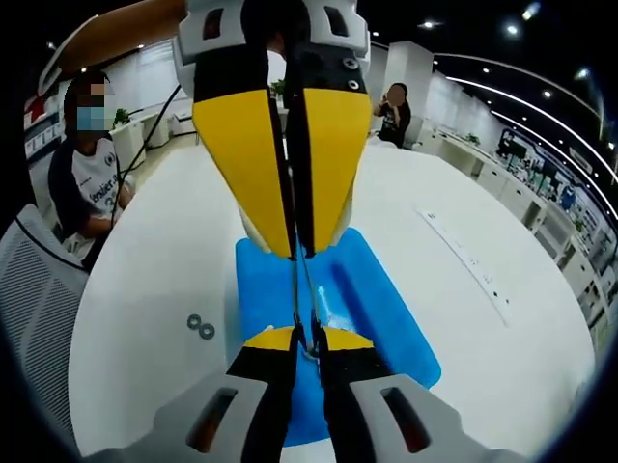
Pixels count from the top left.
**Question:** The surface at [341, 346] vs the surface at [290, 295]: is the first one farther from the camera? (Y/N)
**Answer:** N

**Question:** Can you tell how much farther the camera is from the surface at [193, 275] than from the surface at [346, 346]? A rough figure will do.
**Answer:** About 12cm.

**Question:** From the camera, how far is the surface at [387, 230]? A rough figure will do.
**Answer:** Depth: 30cm.

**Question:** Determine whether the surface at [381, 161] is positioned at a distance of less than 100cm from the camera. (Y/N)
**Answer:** Y

